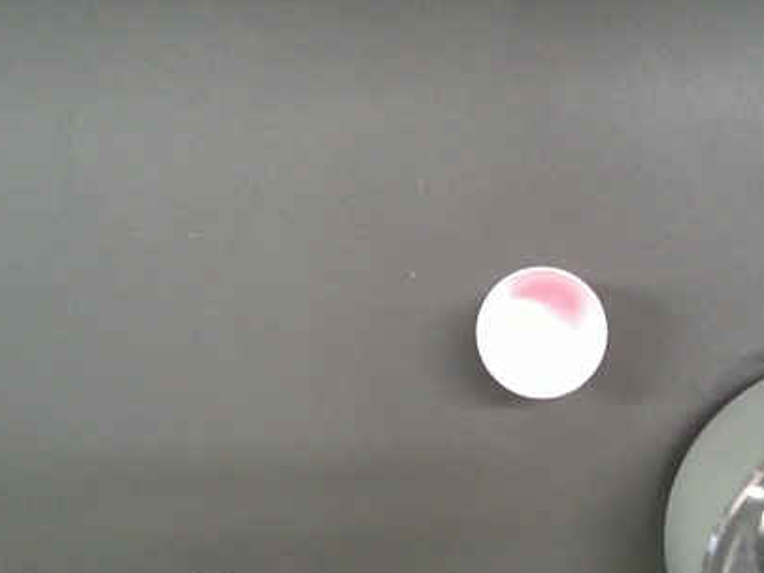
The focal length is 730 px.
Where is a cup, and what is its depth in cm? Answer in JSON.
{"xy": [540, 334], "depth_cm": 47.8}
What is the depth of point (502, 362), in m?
0.470
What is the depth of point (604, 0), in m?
0.473
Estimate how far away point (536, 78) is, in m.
0.483
